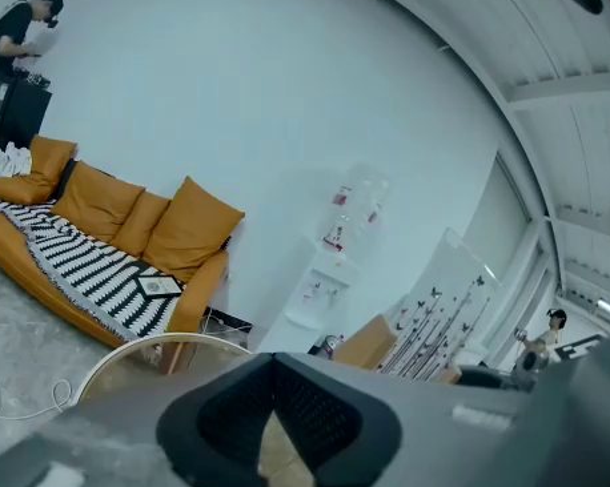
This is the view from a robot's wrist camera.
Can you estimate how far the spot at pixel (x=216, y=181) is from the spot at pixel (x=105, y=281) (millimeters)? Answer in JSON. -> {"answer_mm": 733}
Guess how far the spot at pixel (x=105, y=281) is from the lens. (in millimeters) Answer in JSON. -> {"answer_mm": 513}
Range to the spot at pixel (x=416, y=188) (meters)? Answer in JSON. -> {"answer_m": 1.292}
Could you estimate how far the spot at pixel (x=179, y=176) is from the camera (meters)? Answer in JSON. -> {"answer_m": 0.936}
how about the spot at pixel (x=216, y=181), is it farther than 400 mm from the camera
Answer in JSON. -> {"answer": true}
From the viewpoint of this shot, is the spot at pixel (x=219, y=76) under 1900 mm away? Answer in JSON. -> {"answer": true}
